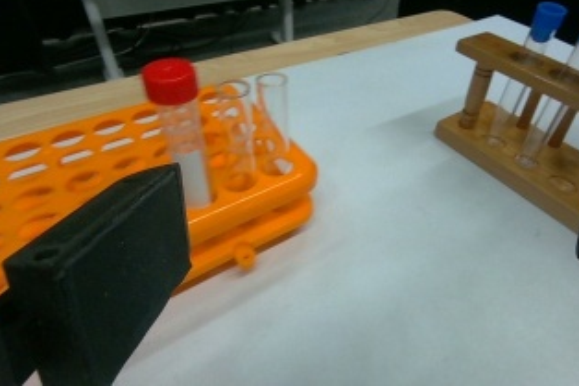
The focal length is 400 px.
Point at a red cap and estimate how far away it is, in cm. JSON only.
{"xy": [170, 72], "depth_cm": 15.7}
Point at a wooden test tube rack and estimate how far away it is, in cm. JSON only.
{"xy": [552, 185], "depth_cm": 27.8}
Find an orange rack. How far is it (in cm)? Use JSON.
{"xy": [28, 178], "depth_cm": 20.9}
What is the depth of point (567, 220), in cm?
26.6
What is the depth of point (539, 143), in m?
0.28
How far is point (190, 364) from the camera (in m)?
0.19
